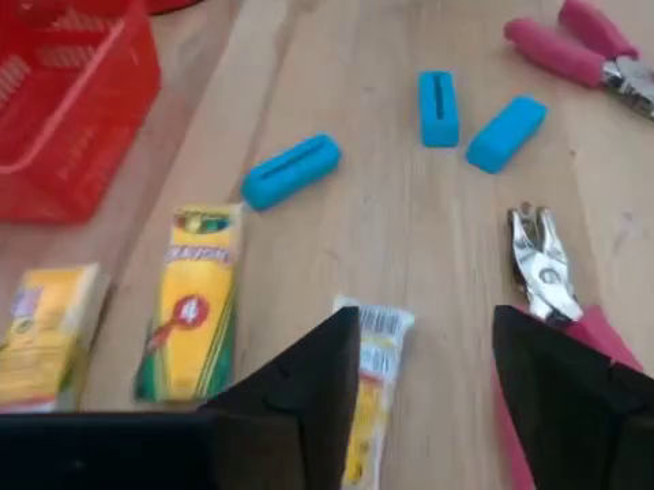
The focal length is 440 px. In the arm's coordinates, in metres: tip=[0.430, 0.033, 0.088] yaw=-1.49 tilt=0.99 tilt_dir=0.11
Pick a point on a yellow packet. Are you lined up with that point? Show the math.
Yellow packet: at (375, 381)
Spot straight below the gripper: (417, 421)
Error right in the image ≈ -0.017 m
Error up in the image ≈ 0.009 m
Image right, in the arm's axes = (cos(yaw), sin(yaw)) = (cos(-1.49), sin(-1.49)) = (0.081, -0.997)
Image up, in the arm's axes = (-sin(yaw), cos(yaw)) = (0.997, 0.081)
Move = error right * image right + error up * image up = -0.017 * (0.081, -0.997) + 0.009 * (0.997, 0.081) = (0.008, 0.018) m
New position = tip + move = (0.430, 0.033) + (0.008, 0.018) = (0.438, 0.051) m
Length of the move = sqrt(0.008^2 + 0.018^2) = 0.01970 m
Lined up (within 0.02 m)? 0.01970 < 0.02, so yes
